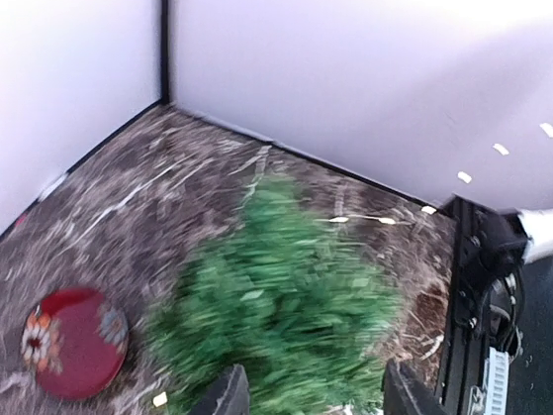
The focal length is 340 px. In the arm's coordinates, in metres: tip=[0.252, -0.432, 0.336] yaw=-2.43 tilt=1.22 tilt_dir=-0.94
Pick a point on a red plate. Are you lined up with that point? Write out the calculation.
Red plate: at (75, 333)
Where the gripper would land, going straight down: below the picture
Offset right in the picture ≈ -0.242 m
Offset up in the picture ≈ 0.096 m
Picture right, in the arm's axes = (cos(yaw), sin(yaw)) = (cos(-2.43), sin(-2.43)) = (-0.757, -0.653)
Picture up, in the arm's axes = (-sin(yaw), cos(yaw)) = (0.653, -0.757)
Move = offset right * picture right + offset up * picture up = -0.242 * (-0.757, -0.653) + 0.096 * (0.653, -0.757) = (0.246, 0.085) m
New position = tip + move = (0.252, -0.432) + (0.246, 0.085) = (0.498, -0.347) m
Distance to move = sqrt(0.246^2 + 0.085^2) = 0.260 m
Lined up (within 0.02 m)? 0.260 >= 0.02, so no
